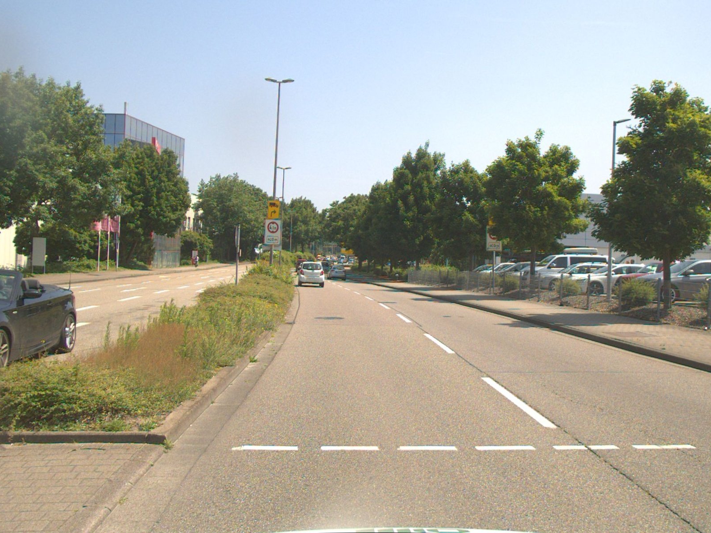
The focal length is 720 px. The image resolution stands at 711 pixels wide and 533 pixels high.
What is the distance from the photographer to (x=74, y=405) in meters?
6.23

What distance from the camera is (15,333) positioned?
32.0 feet

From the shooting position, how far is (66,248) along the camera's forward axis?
205ft

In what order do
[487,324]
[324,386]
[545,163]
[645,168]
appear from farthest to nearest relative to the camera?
1. [545,163]
2. [645,168]
3. [487,324]
4. [324,386]

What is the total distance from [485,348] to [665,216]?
8875 mm

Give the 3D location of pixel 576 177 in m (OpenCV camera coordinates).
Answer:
(9.93, -3.80, 31.98)

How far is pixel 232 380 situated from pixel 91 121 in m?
48.1

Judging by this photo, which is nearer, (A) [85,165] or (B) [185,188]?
(A) [85,165]

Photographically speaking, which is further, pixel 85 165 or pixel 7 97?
pixel 85 165

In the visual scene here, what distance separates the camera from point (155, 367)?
7.49 meters

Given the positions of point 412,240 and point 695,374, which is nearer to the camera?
point 695,374

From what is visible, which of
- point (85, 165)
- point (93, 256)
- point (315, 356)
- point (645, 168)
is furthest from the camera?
point (93, 256)

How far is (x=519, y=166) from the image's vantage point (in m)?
31.4

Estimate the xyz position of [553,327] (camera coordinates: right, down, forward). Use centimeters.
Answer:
(511, 150, 1846)

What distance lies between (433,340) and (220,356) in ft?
20.4

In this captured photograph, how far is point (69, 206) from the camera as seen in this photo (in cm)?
5141

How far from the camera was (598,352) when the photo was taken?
520 inches

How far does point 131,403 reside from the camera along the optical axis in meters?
6.34

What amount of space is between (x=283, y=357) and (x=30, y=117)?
3974 centimetres

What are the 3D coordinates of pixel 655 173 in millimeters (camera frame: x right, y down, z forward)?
(8700, -2565, 20600)

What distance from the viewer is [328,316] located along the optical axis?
2046 cm

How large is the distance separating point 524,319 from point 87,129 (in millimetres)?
41501

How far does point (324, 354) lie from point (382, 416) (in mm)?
5023
